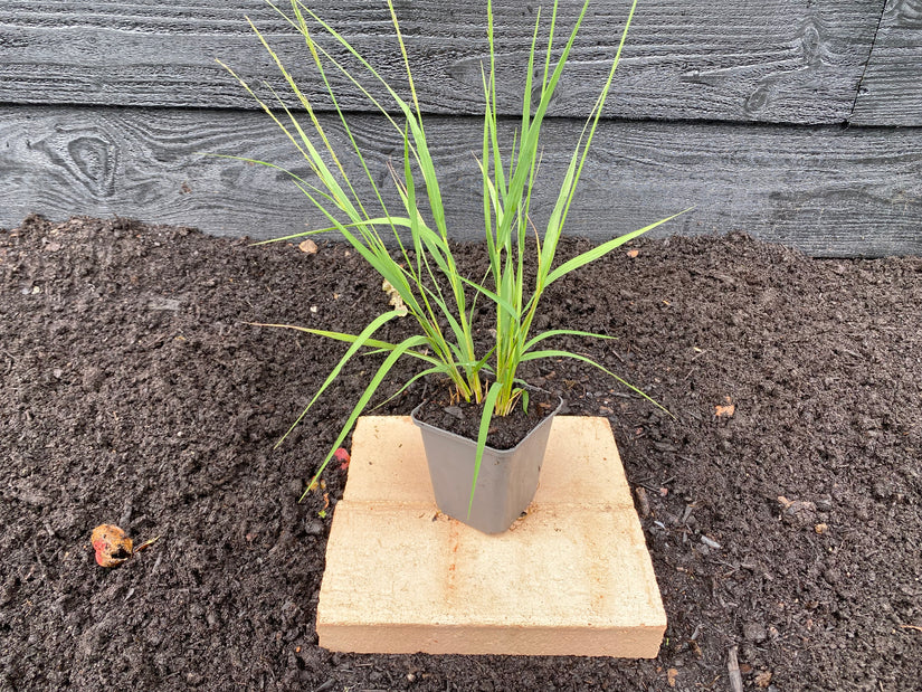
- Distance between the pot rim at column 474, row 441 and the tapered plant pot at column 492, row 477 please
Give it in metres. Roughly is fine. Tell me briefly.
- They're about 0.03 meters apart.
- For my lab report, what is the width of the tapered plant pot at column 492, row 477? Give it in metres. Roughly is fine. Tell me briefly.
- Approximately 0.08 meters.
- Would a 0.1 meters slot accommodate the beige stone tile widthwise? (yes/no)
- no
- How far from the green grass blade at column 366, row 400 is the beige stone tile at column 488, row 575? Give it in metres. Roughly is fine. Tell me briefly.
- I'd say 0.19 meters.
